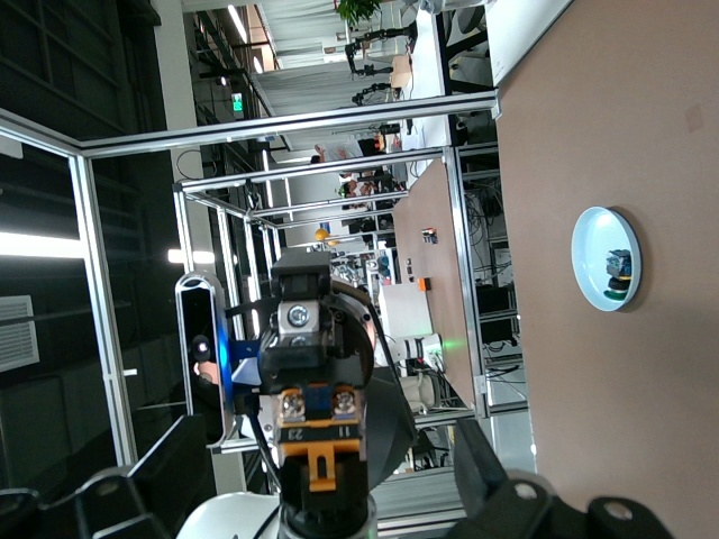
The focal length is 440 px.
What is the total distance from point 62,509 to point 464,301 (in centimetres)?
187.3

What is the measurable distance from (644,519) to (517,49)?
1142 mm

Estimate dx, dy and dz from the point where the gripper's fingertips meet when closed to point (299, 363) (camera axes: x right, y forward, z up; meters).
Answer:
(-0.016, 0.019, 0.021)

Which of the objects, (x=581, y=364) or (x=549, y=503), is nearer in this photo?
(x=549, y=503)

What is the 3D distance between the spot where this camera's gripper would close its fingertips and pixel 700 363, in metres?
0.634

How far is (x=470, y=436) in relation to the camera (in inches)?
5.26

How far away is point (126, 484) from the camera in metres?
0.108

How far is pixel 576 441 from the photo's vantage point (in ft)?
3.200

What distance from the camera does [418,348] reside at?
8.945ft

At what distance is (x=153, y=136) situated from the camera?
1.196 metres

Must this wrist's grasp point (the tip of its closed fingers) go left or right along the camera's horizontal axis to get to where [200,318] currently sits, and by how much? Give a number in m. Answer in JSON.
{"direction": "left", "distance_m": 0.096}

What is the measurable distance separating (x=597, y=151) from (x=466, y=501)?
0.790 metres

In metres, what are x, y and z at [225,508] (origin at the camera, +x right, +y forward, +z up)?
(-0.164, 0.515, -0.283)

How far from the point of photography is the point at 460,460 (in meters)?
0.137

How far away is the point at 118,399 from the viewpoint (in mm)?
1223

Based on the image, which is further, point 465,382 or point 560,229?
point 465,382

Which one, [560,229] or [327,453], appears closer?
[327,453]

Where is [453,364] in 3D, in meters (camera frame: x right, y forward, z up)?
(0.479, 2.286, -0.489)

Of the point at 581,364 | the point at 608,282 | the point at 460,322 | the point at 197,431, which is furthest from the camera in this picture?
the point at 460,322

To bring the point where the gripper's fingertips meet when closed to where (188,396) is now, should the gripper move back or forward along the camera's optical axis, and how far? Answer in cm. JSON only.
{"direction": "forward", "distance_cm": 12.4}

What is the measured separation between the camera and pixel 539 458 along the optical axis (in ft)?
3.954

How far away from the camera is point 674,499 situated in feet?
2.199

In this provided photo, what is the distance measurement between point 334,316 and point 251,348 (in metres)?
0.108

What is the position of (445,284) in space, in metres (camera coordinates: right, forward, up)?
(0.429, 2.248, -0.068)

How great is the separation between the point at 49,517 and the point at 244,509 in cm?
47.2

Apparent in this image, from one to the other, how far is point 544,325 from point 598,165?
45.2 centimetres

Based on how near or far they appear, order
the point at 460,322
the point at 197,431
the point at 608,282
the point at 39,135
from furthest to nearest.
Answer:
1. the point at 460,322
2. the point at 39,135
3. the point at 608,282
4. the point at 197,431
